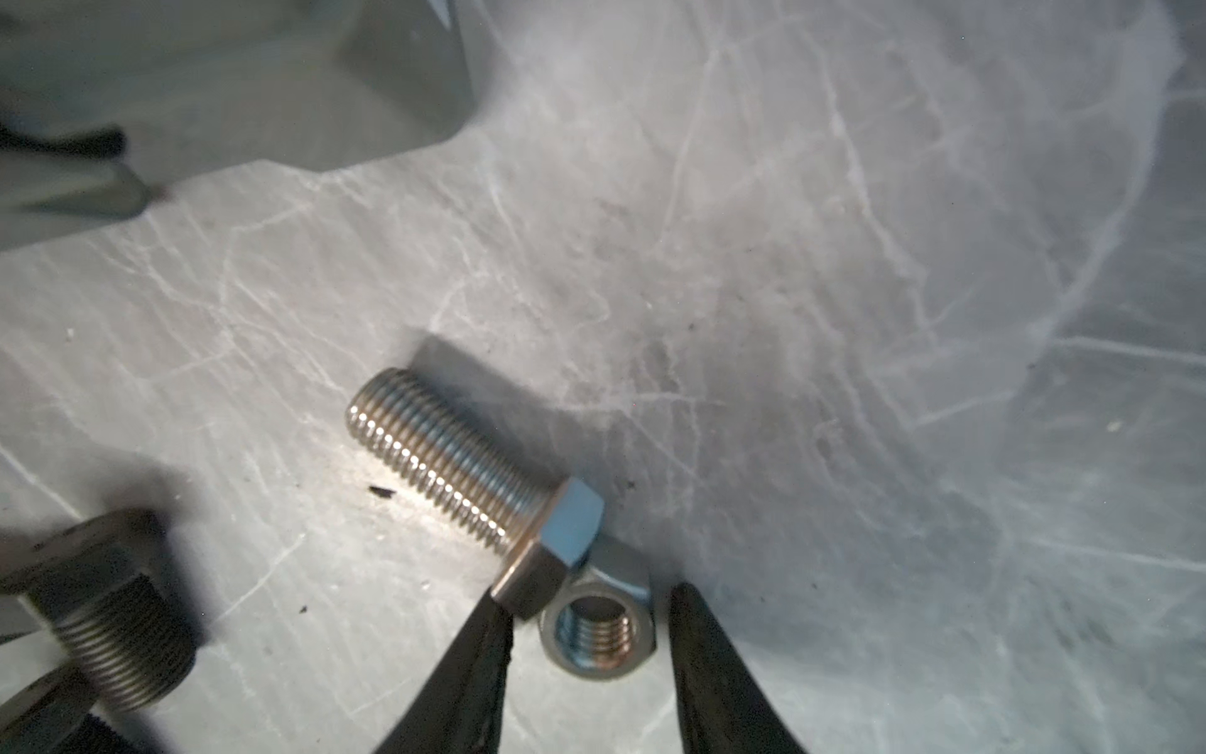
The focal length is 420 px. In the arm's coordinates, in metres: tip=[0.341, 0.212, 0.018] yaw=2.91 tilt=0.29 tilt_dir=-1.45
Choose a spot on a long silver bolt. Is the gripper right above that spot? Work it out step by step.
Long silver bolt: at (537, 522)
Where the gripper would land: (584, 607)
Offset right in the picture ≈ -0.007 m
Offset up in the picture ≈ 0.027 m
Picture right, in the arm's axes = (cos(yaw), sin(yaw)) = (cos(2.91), sin(2.91)) = (-0.973, 0.230)
Picture up, in the arm's axes = (-sin(yaw), cos(yaw)) = (-0.230, -0.973)
Move = offset right × picture right + offset up × picture up = -0.007 × (-0.973, 0.230) + 0.027 × (-0.230, -0.973) = (0.001, -0.028) m
New position = tip + move = (0.341, 0.212) + (0.001, -0.028) = (0.342, 0.184) m
Length of the move = √(0.001² + (-0.028)²) = 0.028 m
Lined up (within 0.02 m)? 0.028 ≥ 0.02, so no
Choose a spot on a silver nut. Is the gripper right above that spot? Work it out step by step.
Silver nut: at (597, 621)
Where the gripper would land: (584, 607)
Offset right in the picture ≈ 0.002 m
Offset up in the picture ≈ -0.004 m
Picture right, in the arm's axes = (cos(yaw), sin(yaw)) = (cos(2.91), sin(2.91)) = (-0.973, 0.230)
Picture up, in the arm's axes = (-sin(yaw), cos(yaw)) = (-0.230, -0.973)
Move = offset right × picture right + offset up × picture up = 0.002 × (-0.973, 0.230) + (-0.004) × (-0.230, -0.973) = (-0.001, 0.004) m
New position = tip + move = (0.341, 0.212) + (-0.001, 0.004) = (0.340, 0.216) m
Length of the move = √((-0.001)² + 0.004²) = 0.004 m
Lined up (within 0.02 m)? 0.004 < 0.02, so yes
